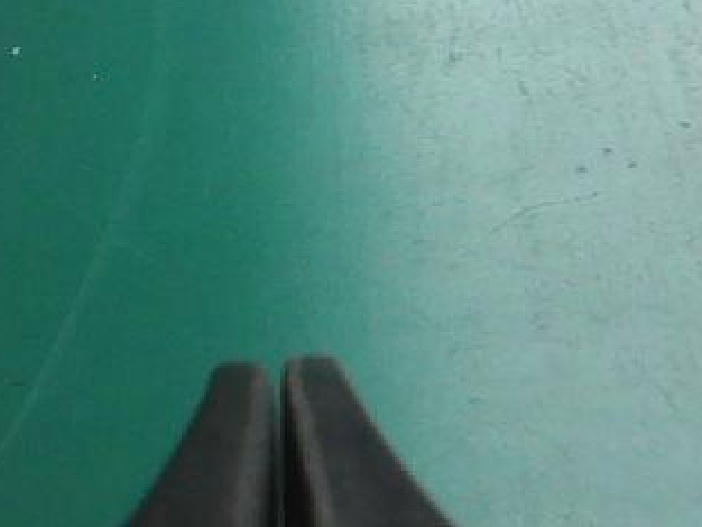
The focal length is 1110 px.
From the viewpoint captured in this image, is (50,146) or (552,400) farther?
(50,146)

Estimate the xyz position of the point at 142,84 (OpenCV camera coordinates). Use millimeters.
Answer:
(-86, -74, 448)

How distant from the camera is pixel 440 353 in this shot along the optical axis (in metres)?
0.340

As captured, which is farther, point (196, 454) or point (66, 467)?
point (66, 467)

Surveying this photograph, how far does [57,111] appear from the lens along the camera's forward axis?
440mm

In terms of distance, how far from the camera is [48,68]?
462mm

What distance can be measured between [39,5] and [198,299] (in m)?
0.210

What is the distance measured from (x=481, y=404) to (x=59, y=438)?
0.124 m

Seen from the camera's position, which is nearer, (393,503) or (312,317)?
(393,503)

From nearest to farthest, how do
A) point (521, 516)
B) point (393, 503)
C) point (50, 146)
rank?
1. point (393, 503)
2. point (521, 516)
3. point (50, 146)

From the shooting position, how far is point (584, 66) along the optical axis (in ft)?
1.410

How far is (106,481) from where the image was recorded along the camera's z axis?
0.318 meters

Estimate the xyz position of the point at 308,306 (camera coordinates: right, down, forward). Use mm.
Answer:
(-14, 14, 357)

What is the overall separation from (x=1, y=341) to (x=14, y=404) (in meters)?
0.027

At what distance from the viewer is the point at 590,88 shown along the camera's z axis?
0.420 m

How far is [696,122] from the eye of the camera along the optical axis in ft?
1.318

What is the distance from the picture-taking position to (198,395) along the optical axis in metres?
0.336

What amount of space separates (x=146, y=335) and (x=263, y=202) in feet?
0.220

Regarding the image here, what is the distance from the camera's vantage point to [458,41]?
0.449 meters

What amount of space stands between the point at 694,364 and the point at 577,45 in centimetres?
15.8

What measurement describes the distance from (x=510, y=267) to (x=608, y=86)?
0.101 metres

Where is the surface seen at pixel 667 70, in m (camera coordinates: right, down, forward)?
(0.118, -0.073, 0.423)

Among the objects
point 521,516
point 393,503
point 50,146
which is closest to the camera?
point 393,503
